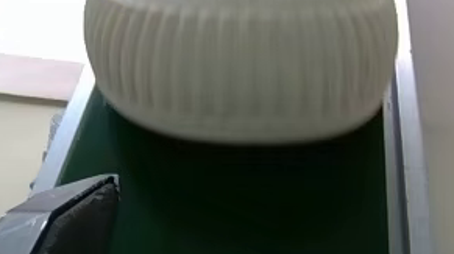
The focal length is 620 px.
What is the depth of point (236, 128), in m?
0.134
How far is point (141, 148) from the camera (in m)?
0.149
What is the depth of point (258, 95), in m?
0.129
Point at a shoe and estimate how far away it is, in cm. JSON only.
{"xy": [242, 17], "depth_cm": 12.2}
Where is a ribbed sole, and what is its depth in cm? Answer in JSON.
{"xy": [228, 70], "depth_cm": 12.6}
